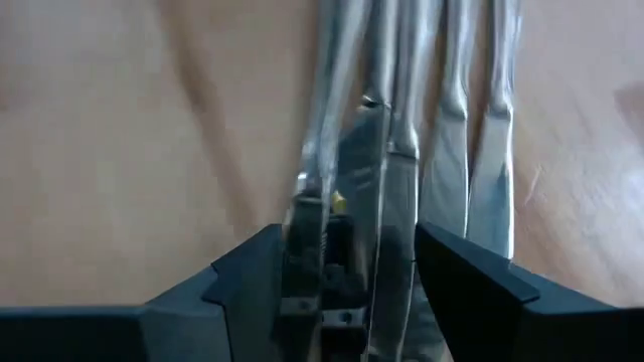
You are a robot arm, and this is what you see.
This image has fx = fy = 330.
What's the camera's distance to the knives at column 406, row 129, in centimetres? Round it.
I'd say 13 cm.
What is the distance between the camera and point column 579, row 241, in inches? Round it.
It's about 5 in away.
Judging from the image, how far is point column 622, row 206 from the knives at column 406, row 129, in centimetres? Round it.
~10 cm
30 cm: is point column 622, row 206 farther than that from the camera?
no
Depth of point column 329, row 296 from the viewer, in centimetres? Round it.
Estimated at 12 cm.
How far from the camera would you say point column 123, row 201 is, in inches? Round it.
I'd estimate 5 in.
